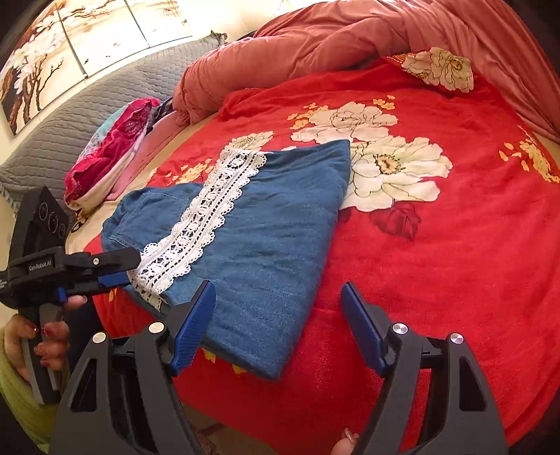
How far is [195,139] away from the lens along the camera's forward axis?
0.517 m

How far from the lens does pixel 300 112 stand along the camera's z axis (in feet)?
1.323

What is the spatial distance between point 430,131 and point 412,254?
214mm

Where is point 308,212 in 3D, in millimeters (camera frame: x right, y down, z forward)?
(23, -14, 163)

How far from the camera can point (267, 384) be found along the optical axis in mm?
103

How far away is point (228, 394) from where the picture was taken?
0.351 ft

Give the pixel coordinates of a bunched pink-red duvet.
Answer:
(333,38)

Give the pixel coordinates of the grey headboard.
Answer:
[70,118]

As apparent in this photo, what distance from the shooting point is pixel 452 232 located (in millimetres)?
121

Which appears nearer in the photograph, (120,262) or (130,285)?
(120,262)

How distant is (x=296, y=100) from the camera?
451 mm

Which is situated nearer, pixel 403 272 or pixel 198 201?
pixel 403 272

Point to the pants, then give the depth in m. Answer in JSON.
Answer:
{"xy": [265, 238], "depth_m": 0.165}

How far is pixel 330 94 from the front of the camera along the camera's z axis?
1.332 feet

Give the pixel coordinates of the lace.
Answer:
(203, 217)

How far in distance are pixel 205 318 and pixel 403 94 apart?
0.477 metres

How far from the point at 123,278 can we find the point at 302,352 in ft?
0.625

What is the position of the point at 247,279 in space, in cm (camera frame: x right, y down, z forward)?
(-2.0, 3.3, 14.1)

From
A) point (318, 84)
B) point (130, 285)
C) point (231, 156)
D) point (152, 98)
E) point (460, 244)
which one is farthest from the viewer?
point (152, 98)

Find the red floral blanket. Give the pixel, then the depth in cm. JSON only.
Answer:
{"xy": [437, 280], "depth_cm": 10.4}

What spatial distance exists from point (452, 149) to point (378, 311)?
231 millimetres

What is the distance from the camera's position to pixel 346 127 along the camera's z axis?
292 millimetres
